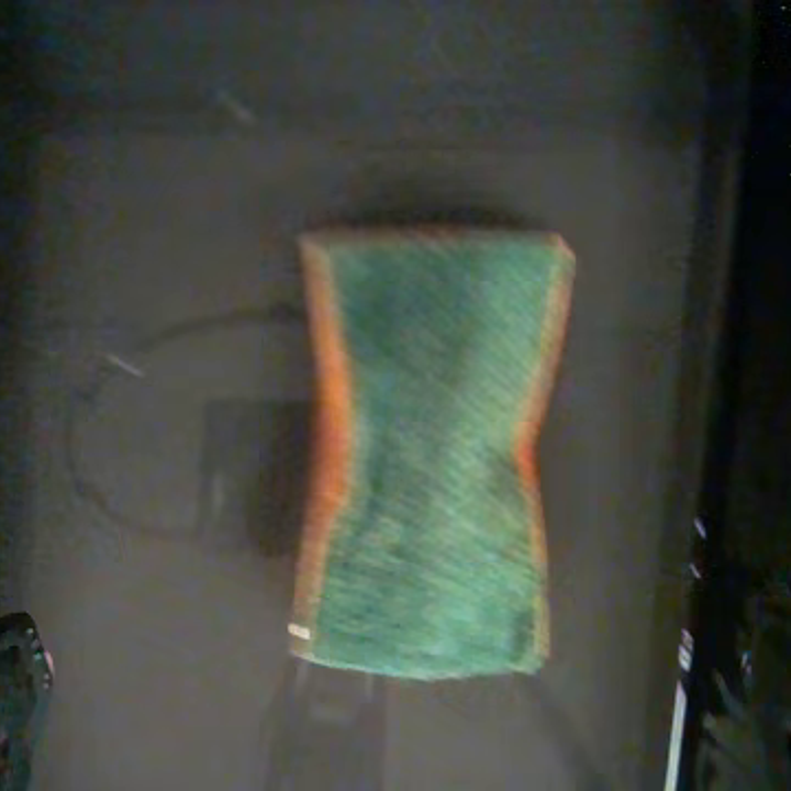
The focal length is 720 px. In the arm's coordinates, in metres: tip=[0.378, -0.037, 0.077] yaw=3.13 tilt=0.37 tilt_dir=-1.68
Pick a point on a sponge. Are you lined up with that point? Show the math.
Sponge: at (427, 475)
Where the gripper would land: (388, 532)
Error right in the image ≈ 0.008 m
Error up in the image ≈ 0.012 m
Image right, in the arm's axes = (cos(yaw), sin(yaw)) = (cos(3.13), sin(3.13)) = (-1.000, 0.012)
Image up, in the arm's axes = (-sin(yaw), cos(yaw)) = (-0.012, -1.000)
Move = error right × image right + error up × image up = 0.008 × (-1.000, 0.012) + 0.012 × (-0.012, -1.000) = (-0.008, -0.012) m
Target = tip + move = (0.378, -0.037) + (-0.008, -0.012) = (0.370, -0.049) m
Length of the move = √((-0.008)² + (-0.012)²) = 0.014 m
Lined up (within 0.02 m)? 0.014 < 0.02, so yes
